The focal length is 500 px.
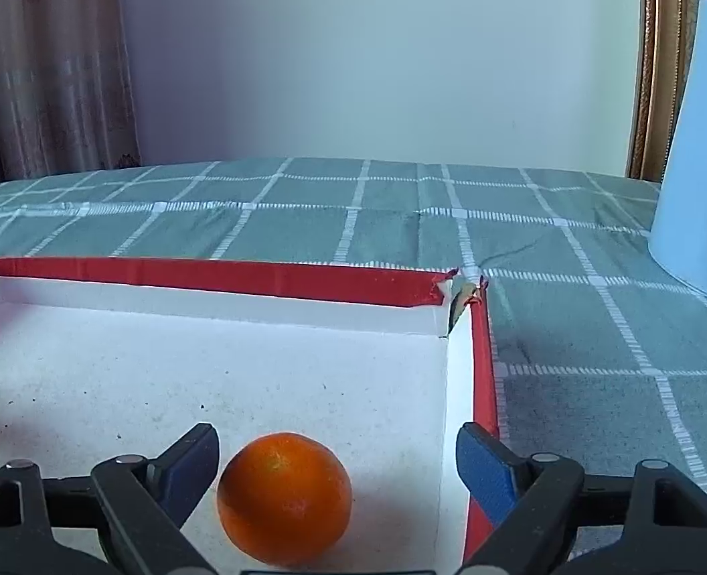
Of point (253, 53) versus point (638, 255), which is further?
point (253, 53)

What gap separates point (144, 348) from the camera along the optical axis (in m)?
0.249

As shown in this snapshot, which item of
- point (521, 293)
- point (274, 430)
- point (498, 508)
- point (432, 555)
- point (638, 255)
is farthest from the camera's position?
point (638, 255)

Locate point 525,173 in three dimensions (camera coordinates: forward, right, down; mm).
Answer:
(539, 196, -130)

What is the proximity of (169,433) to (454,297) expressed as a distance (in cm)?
14.9

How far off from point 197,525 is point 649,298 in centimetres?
30.1

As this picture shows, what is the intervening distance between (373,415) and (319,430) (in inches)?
0.94

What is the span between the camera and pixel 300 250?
0.357 metres

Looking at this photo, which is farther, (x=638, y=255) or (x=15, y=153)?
(x=15, y=153)

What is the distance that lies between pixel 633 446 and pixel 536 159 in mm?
863

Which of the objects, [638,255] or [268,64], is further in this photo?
[268,64]

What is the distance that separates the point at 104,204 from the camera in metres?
0.464

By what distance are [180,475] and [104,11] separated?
1.381 meters

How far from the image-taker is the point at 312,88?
1046 millimetres

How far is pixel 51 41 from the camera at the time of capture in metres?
0.955

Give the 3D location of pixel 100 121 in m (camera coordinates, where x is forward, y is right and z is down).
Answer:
(1.168, -0.671, -0.452)

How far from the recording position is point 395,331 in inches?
10.08

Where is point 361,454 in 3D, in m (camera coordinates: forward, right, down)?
(0.189, 0.003, 0.065)

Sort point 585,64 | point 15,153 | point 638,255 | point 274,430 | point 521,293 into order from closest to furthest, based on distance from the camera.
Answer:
point 274,430, point 521,293, point 638,255, point 585,64, point 15,153

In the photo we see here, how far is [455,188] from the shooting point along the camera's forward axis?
0.480 m

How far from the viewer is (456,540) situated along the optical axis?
0.140 metres

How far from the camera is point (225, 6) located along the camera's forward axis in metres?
1.009

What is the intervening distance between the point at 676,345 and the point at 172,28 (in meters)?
1.245
